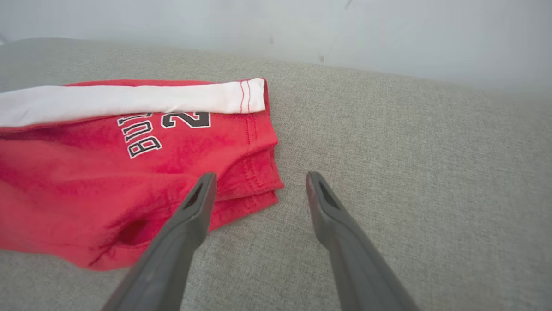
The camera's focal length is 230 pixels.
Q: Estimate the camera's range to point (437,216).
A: Looks like 0.132 m.
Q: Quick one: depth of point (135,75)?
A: It's roughly 0.225 m from the lens.
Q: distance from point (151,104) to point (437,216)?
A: Roughly 0.192 m.
